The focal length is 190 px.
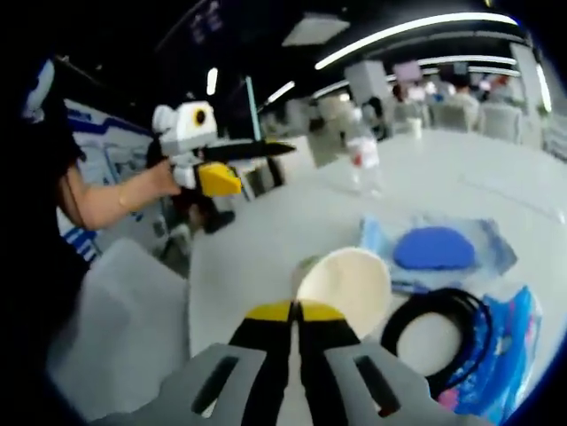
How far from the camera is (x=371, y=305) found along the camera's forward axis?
4.74 inches

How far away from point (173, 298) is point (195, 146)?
0.823ft

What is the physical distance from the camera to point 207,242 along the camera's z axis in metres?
0.443

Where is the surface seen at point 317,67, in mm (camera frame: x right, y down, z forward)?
(731, -4108, 3987)

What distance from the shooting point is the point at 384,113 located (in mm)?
2283

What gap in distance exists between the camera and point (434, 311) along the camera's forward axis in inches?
4.93

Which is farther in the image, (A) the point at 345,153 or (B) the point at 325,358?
(A) the point at 345,153

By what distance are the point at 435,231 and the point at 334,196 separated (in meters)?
0.249

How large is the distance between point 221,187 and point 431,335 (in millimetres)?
234

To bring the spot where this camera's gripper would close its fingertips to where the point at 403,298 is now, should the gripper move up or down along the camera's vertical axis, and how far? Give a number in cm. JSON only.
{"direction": "down", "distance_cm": 3.0}

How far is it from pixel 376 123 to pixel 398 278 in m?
3.016

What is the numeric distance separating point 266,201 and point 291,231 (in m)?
0.212

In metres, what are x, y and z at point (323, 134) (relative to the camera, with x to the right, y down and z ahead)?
(0.911, -2.294, 4.865)

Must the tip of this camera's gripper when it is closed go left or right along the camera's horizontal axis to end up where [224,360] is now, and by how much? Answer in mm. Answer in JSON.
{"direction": "left", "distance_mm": 35}

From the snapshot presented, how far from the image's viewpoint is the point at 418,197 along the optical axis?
29.6 centimetres

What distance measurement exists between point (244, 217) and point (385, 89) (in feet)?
18.808

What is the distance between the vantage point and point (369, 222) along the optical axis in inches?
9.86

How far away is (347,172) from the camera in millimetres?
523

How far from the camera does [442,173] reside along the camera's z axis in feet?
1.093

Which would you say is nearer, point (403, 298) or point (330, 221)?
point (403, 298)

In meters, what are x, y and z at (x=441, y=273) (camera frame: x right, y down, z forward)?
(0.164, 0.062, 0.150)

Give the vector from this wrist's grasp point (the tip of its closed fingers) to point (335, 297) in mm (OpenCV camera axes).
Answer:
(21, 4, 0)

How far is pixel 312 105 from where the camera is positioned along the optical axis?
15.621ft

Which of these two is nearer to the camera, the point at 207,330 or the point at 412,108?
the point at 207,330

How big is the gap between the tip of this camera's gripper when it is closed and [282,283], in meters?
0.126

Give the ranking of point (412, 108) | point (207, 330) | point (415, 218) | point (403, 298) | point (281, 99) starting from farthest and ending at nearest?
point (281, 99) → point (412, 108) → point (415, 218) → point (207, 330) → point (403, 298)

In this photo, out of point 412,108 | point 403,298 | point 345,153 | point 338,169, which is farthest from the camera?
point 345,153
